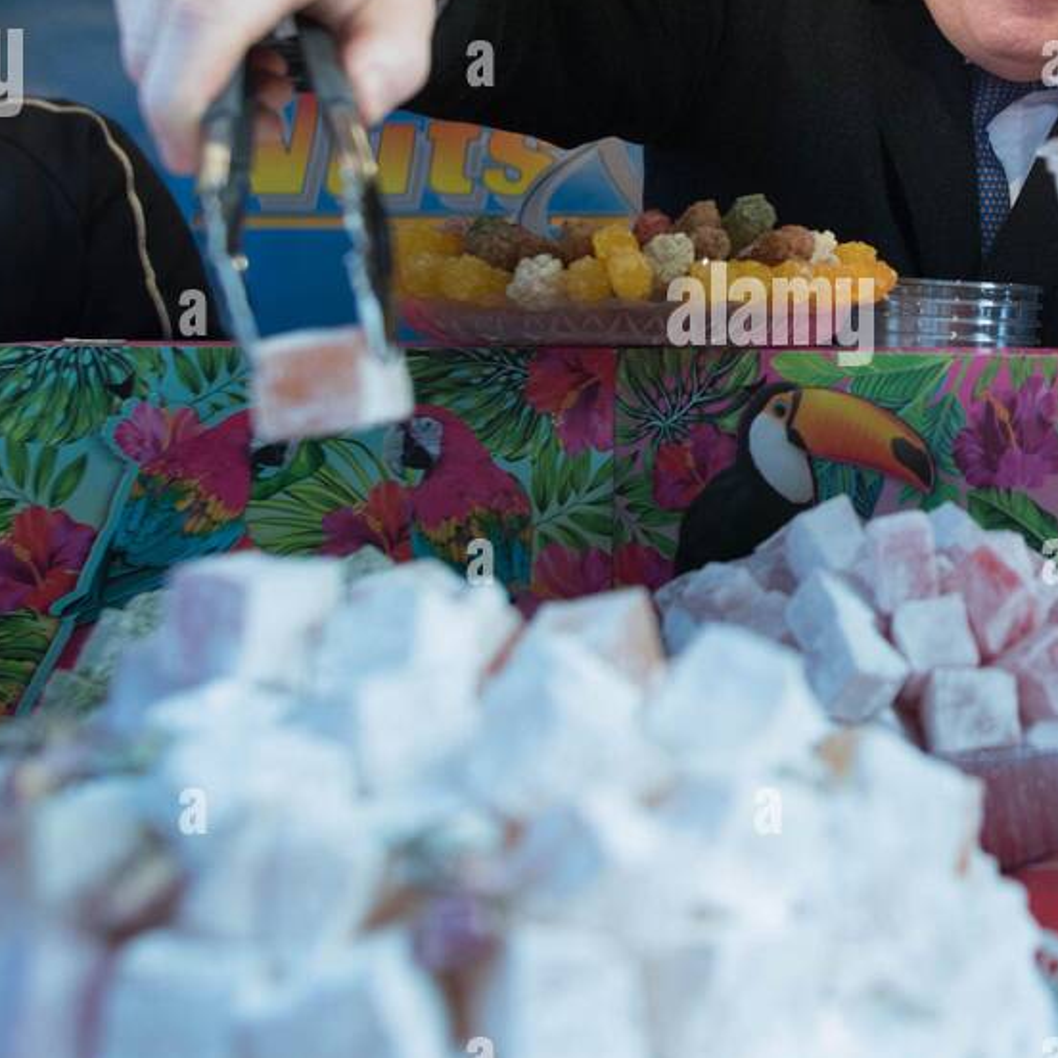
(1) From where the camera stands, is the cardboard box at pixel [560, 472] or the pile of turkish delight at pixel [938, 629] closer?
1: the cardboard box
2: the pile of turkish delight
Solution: 2
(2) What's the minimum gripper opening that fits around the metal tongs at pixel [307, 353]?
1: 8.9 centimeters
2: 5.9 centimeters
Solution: 2
